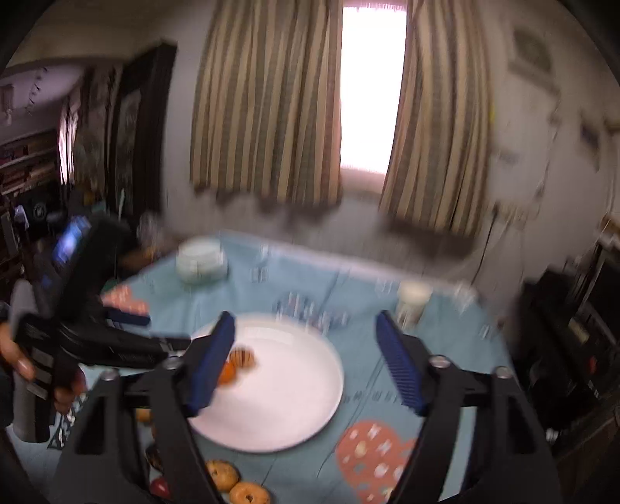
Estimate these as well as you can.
Tell me: the spot at pixel 381,295 or the spot at pixel 363,139, which is nearer the camera? Use a full sentence.
Measured from the camera, the closer of the spot at pixel 381,295 and the spot at pixel 363,139 is the spot at pixel 381,295.
Tell me if the spot at pixel 364,435 is beyond 400 millimeters from the camera.
no
In terms of depth, which comes first from the camera: the spot at pixel 363,294 or the spot at pixel 194,406? Use a full sentence.
Comparing how far the spot at pixel 363,294 and the spot at pixel 194,406 are from the camera, the nearer is the spot at pixel 194,406.
Guess how far the spot at pixel 193,112 is from the lens. In mm, please. Use a full sentence.
The camera is separated from the spot at pixel 193,112 by 1087 millimeters.
What is the true 3D distance from the spot at pixel 363,294 to the spot at pixel 193,112 (mm)? Use a full sentence.
From the spot at pixel 363,294 to the spot at pixel 193,112 it is 1319 millimeters.
Give me the depth of the spot at pixel 404,279. In mm, please. Use a full sentence.
The spot at pixel 404,279 lies at roughly 635 millimeters from the camera.
